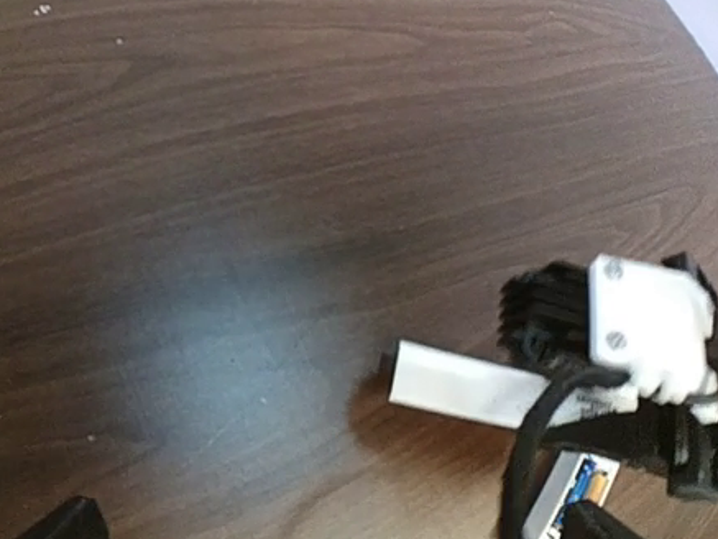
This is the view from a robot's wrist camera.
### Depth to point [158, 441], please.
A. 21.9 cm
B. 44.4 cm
A

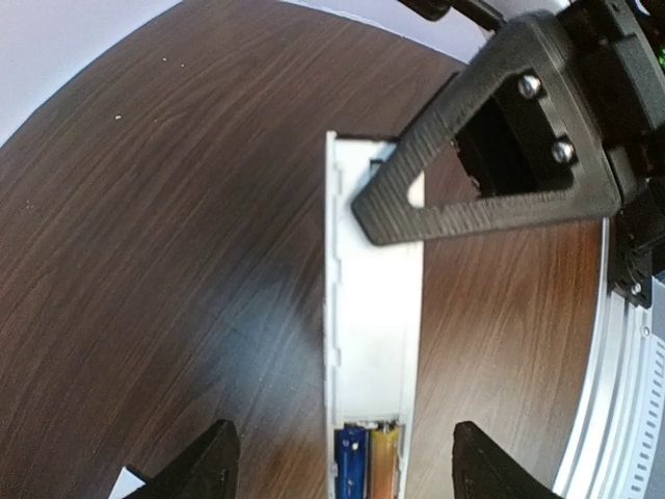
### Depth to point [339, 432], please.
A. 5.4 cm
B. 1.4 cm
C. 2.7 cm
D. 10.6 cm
D

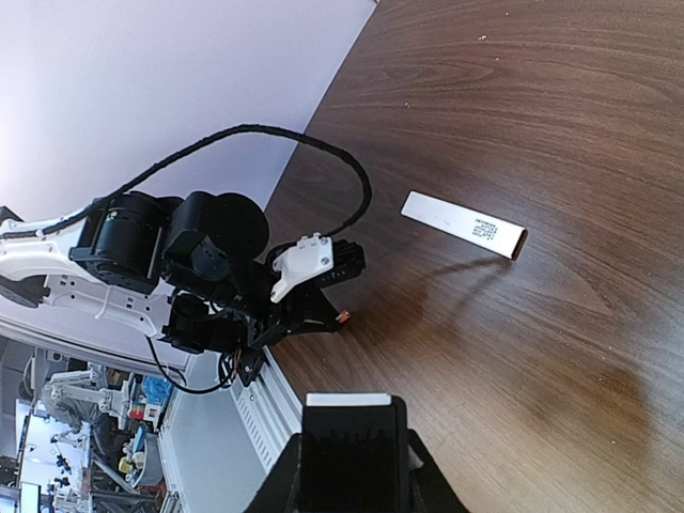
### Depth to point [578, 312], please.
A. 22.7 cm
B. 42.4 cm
A

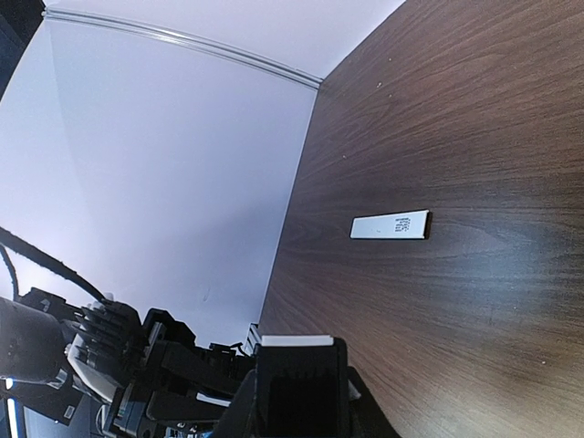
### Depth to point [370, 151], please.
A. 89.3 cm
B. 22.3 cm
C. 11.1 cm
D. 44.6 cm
D

